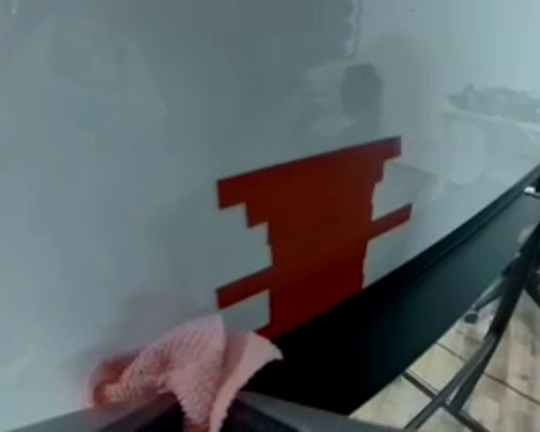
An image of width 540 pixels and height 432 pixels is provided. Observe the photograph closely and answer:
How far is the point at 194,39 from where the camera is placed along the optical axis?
0.086 m

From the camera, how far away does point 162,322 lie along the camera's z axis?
0.345 feet

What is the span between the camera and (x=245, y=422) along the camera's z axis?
0.082 m

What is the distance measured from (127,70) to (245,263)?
81 millimetres

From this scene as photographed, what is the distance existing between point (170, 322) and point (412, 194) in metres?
0.154

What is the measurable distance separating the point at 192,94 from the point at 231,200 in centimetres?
3.8

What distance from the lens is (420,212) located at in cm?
19.9

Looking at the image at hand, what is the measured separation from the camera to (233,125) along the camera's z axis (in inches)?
4.01

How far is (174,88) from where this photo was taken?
8.6 centimetres

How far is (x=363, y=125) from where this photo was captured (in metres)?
0.142

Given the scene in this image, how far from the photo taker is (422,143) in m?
0.180

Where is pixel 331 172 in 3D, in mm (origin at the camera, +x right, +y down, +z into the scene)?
(26, -19, 136)

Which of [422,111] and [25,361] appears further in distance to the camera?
[422,111]

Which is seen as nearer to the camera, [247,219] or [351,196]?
[247,219]

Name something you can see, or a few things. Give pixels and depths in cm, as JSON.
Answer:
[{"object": "cloth", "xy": [194, 392], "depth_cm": 9.1}]

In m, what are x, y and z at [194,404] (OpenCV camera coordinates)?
(-0.022, 0.063, 0.090)

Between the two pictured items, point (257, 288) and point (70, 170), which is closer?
point (70, 170)

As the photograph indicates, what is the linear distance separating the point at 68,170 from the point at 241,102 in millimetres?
60
